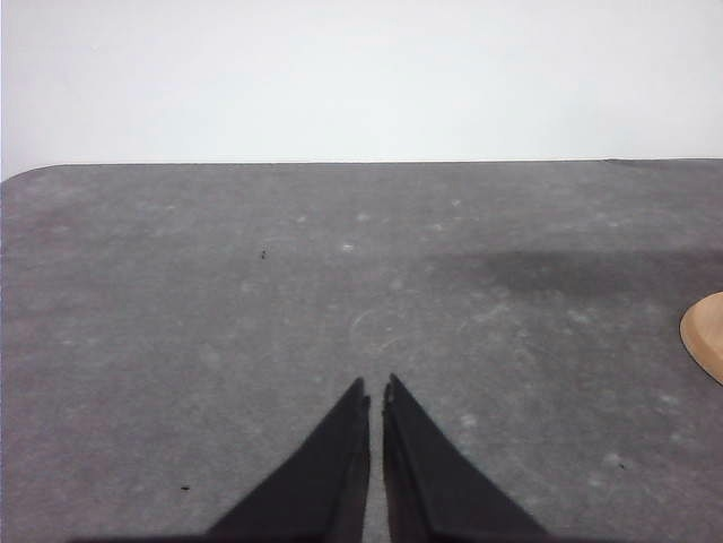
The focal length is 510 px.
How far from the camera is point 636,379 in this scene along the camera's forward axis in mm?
326

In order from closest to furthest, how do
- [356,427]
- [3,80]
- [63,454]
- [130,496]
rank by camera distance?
[356,427], [130,496], [63,454], [3,80]

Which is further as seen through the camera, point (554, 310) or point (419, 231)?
point (419, 231)

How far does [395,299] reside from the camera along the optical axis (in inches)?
16.04

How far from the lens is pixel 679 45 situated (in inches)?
26.62

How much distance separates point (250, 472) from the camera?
261 millimetres

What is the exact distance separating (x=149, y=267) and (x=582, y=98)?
1.933ft

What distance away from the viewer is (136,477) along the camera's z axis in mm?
258

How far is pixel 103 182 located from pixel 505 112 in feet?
1.752

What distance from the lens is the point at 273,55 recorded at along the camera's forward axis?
66.2 centimetres

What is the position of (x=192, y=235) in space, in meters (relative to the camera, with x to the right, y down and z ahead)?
(-0.181, -0.034, 0.510)

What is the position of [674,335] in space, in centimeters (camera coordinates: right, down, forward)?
(21.3, 4.6, 36.8)

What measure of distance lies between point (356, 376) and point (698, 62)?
2.193ft

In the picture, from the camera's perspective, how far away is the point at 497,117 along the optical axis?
710mm

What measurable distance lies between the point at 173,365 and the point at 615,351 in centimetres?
29.5

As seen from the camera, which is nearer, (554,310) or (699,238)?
(554,310)

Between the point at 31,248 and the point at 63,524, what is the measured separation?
0.338 m

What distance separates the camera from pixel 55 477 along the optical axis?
25.8 cm

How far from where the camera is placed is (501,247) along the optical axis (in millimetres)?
492

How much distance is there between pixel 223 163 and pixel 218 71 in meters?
0.120

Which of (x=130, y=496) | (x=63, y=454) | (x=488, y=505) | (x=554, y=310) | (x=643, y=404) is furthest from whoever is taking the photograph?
(x=554, y=310)

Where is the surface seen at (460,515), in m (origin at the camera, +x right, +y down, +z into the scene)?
(0.012, 0.035, 0.073)

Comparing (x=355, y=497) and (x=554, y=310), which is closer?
(x=355, y=497)
